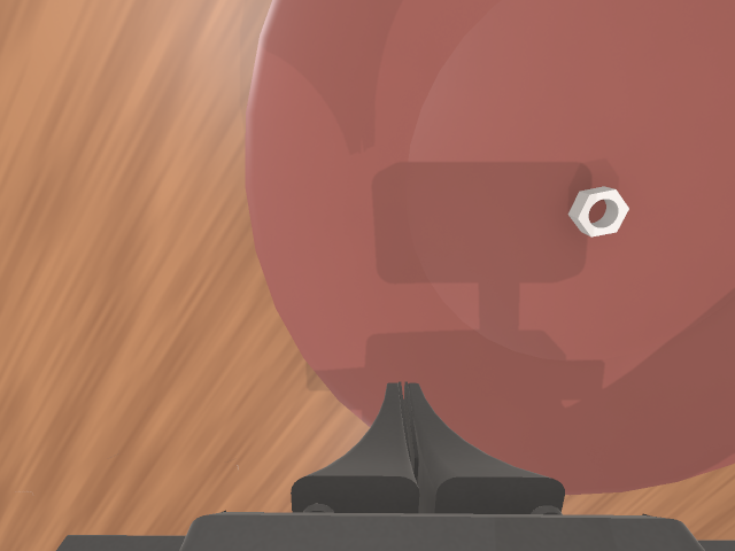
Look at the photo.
The distance from the camera to pixel x=246, y=468 is 212 millimeters.
The nut located at x=609, y=217 appears at a camera distance of 163 millimeters.
Relative to the camera, pixel x=202, y=392 sits at a depth of 198 millimeters.
From the camera's viewpoint, the closer of pixel x=281, y=202 and pixel x=318, y=419 is pixel x=281, y=202.
